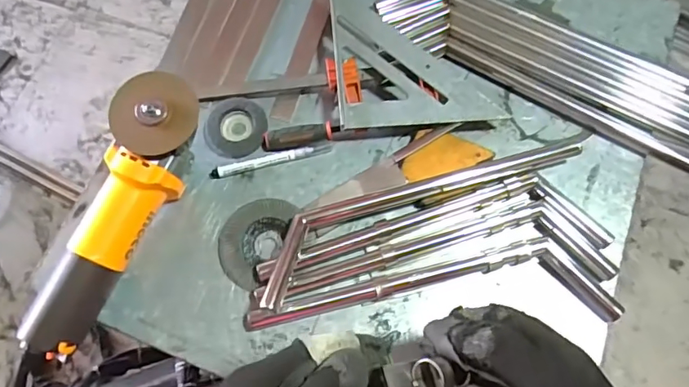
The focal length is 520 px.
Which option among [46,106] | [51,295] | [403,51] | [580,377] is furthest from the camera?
[46,106]

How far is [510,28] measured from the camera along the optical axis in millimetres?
609

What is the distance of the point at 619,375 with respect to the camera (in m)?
1.305

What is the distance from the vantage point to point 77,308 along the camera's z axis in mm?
480

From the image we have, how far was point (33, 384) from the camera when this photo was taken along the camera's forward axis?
131.4 centimetres

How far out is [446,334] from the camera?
340 mm

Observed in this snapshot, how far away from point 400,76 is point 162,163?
0.860 feet

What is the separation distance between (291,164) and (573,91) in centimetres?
33.5

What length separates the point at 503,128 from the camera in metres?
0.581

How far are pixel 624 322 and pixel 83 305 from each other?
1304 millimetres

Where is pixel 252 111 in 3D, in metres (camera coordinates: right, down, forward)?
(-0.102, -0.091, 0.576)

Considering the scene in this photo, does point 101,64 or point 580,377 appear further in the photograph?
point 101,64

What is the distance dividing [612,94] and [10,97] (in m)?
1.711

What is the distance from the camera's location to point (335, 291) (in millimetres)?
519

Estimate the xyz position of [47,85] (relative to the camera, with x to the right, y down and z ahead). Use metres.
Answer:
(-0.942, -0.344, 1.649)

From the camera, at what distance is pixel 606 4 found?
646mm

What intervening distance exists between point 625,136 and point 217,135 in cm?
45.0

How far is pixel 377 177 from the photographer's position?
54.6cm

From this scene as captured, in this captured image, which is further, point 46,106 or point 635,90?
point 46,106

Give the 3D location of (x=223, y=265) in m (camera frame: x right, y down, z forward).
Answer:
(-0.123, 0.073, 0.525)

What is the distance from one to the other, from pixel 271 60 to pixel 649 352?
4.146ft

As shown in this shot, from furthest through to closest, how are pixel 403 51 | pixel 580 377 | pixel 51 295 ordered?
pixel 403 51 > pixel 51 295 > pixel 580 377

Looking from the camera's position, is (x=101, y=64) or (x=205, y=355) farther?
(x=101, y=64)
